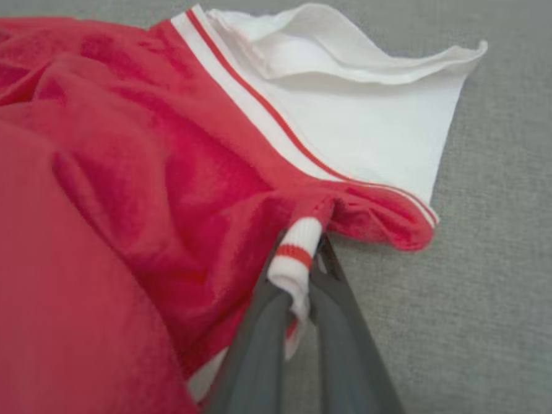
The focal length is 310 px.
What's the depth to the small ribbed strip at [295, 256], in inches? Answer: 3.3 inches
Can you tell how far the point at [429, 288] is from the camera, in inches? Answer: 4.6 inches
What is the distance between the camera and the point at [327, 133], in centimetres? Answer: 14.1 centimetres
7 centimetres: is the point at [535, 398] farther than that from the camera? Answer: Yes
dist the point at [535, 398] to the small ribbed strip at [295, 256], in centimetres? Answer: 10.4 centimetres
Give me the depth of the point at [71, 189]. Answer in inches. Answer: 4.3 inches
